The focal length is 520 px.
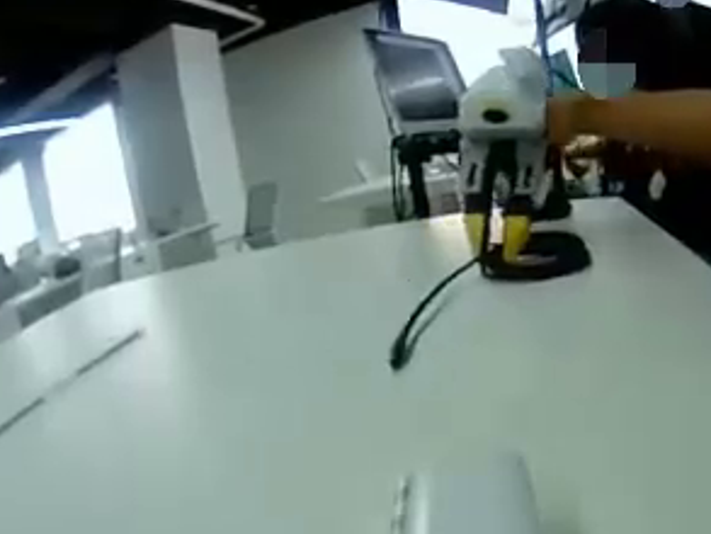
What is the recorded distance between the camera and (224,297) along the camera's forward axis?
0.619 meters

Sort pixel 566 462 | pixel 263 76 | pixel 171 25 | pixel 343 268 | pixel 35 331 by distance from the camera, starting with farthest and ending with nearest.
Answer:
pixel 263 76 > pixel 171 25 > pixel 35 331 > pixel 343 268 > pixel 566 462

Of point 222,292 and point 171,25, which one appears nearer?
point 222,292

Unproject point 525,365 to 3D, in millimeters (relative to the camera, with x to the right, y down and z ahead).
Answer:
(86, 49, 248)

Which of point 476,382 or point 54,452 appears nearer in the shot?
point 476,382

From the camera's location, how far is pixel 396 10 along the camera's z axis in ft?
3.436

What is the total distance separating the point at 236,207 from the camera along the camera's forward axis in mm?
4710

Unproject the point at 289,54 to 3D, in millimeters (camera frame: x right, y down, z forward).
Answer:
(-763, -2235, 5064)

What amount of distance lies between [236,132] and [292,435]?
554.6 centimetres

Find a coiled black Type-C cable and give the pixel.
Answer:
(535,253)

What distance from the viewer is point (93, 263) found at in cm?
246.8

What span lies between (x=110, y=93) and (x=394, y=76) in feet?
18.251

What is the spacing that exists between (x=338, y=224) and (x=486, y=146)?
4754 mm

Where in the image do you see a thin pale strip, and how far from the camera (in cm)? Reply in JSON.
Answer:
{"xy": [37, 399], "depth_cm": 40.9}

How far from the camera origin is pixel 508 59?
422 millimetres

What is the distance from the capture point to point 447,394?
0.783 ft

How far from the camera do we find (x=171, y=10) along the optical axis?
13.177ft

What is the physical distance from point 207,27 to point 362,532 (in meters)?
5.388

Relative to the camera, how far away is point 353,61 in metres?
4.868
